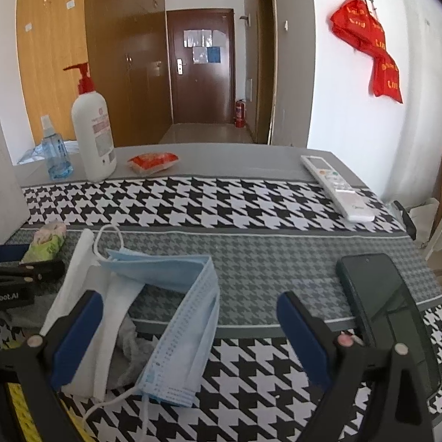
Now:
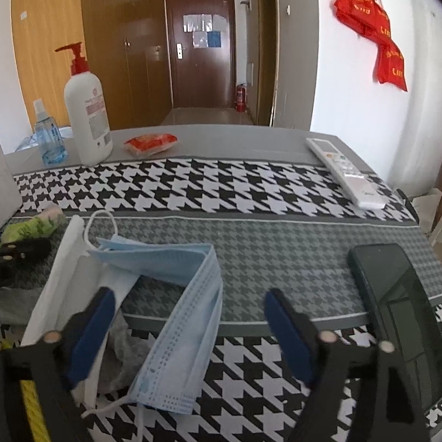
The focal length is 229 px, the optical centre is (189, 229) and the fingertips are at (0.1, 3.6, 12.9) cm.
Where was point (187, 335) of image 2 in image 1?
[188, 335]
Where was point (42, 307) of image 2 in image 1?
[56, 311]
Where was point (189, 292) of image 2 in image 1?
[189, 297]
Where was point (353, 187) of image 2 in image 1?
[343, 201]
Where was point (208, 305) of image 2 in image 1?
[206, 309]
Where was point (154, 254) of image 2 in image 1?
[157, 264]
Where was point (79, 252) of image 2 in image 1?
[89, 263]
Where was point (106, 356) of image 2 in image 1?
[116, 354]
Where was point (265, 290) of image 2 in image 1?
[259, 297]
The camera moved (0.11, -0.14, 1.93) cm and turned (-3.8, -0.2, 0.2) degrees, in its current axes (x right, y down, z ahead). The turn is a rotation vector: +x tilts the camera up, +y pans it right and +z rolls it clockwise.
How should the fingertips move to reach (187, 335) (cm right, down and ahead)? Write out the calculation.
Same point in image 1: (188, 335)
Lens distortion: small
Without the rotation = (188, 335) rotated by (3.8, 0.2, -0.2) degrees = (189, 317)
Shift in y = 317 - 335 = -18 px
Pixels from centre = 317 - 229 = 88 px
Depth = (focal length × move down - pixels from centre × move ahead) / shift = (229 × (-0.14) - 88 × 1.93) / (-18) = (-32.06 - 169.84) / (-18) = -201.9 / (-18) = 11.2 cm
Right of the camera ≈ -0.1 cm
Down from the camera ≈ 5.6 cm
From the fingertips = (right, down, depth) - fingertips = (-0.1, 5.6, 11.2) - (0.1, 3.6, 12.9) = (-0.2, 2.0, -1.7) cm
Would closing now pinch that exact spot? maybe
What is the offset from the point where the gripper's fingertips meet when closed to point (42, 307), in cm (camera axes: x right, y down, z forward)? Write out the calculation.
Same point in image 1: (56, 311)
Lens distortion: too large to triangulate
Depth by eye ≈ 11.0 cm
Right of the camera ≈ -8.8 cm
Down from the camera ≈ 4.7 cm
From the fingertips = (right, down, depth) - fingertips = (-8.8, 4.7, 11.0) - (0.1, 3.6, 12.9) = (-8.9, 1.1, -1.9) cm
Would closing now pinch that exact spot? no
